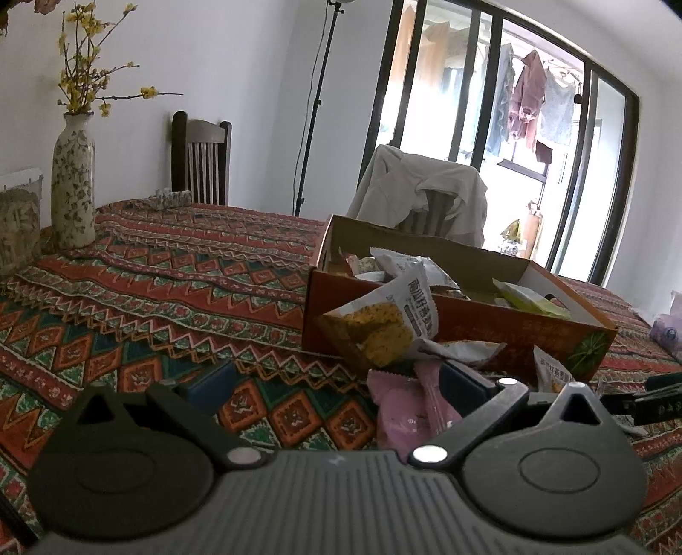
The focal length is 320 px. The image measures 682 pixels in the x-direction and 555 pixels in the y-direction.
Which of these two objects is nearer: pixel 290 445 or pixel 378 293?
pixel 290 445

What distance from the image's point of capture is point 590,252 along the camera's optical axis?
218.6cm

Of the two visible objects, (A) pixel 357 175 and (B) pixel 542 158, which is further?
(B) pixel 542 158

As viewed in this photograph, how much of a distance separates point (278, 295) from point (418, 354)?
17.9 centimetres

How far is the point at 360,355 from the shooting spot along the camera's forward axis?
220 millimetres

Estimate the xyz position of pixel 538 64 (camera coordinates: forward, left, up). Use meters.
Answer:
(1.975, -1.856, 2.035)

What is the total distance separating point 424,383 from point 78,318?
289mm

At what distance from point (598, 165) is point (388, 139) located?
200.4 centimetres

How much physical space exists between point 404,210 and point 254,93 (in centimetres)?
90.0

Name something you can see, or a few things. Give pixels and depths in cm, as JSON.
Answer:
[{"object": "vase", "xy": [73, 183], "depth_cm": 30.3}, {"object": "snack packets", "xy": [384, 329], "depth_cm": 21.1}, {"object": "chair", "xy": [203, 162], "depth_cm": 90.7}]

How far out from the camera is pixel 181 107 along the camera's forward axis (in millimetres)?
728

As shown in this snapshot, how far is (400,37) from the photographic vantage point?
1.634 m

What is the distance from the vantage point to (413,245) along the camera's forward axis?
1.463ft

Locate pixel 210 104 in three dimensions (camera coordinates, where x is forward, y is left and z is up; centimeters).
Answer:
(90.3, 43.7, 61.7)

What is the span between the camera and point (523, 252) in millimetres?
3623

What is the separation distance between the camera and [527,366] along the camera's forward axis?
255 mm

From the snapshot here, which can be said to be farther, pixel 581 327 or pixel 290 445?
pixel 581 327

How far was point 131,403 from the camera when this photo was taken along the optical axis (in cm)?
7.5
